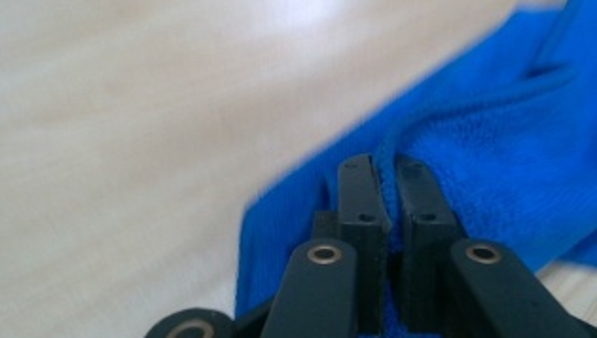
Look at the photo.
**distance camera point (402, 261)
[cm] Format: JSON**
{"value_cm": 8}

**Need the closer of point (146, 291) and point (239, 120) to the camera. Format: JSON**
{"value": "point (146, 291)"}

**how far point (146, 291) from point (160, 12)
[cm] Format: JSON**
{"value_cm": 14}

**Which is closer to the camera if you compare point (84, 323) and point (160, 12)? Format: JSON**
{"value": "point (84, 323)"}

**How big is the depth gap between point (72, 177) and point (470, 300), in cm? Format: JSON**
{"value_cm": 11}

**need distance point (72, 177) to point (470, 300)
[cm] Format: JSON**
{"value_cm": 16}

**How far is point (239, 120) from point (84, 323), in cm? Format: JSON**
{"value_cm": 9}

